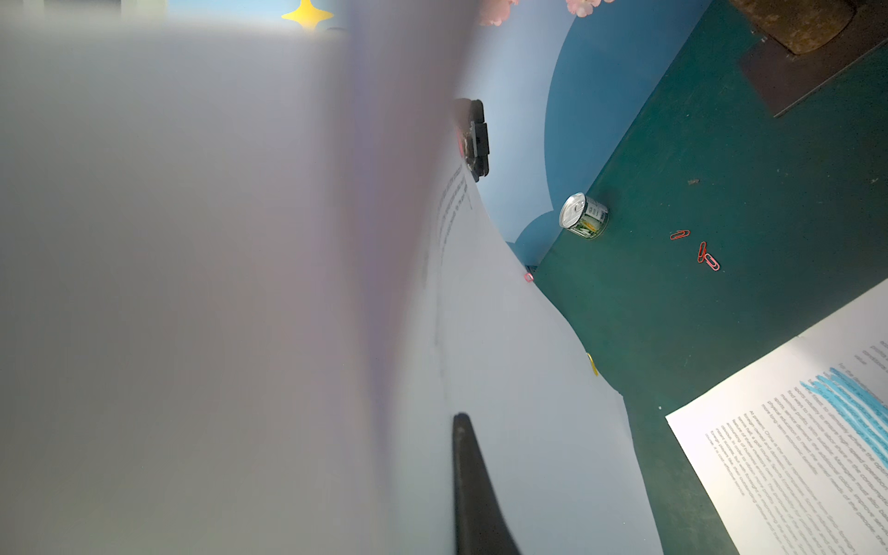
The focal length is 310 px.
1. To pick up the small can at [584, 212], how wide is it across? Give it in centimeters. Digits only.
9.2
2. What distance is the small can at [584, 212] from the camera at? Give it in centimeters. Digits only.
61.9
